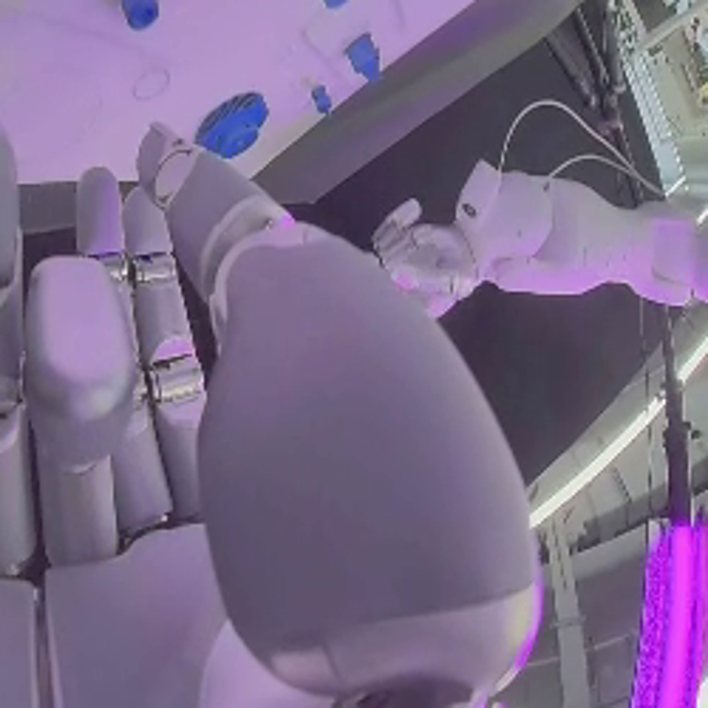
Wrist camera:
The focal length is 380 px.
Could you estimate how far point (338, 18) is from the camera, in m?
0.224 m

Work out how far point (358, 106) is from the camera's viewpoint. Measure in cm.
42.5 cm

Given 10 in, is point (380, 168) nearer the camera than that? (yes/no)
No

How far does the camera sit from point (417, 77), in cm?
45.4 cm

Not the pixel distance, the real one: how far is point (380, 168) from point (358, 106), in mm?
351 mm

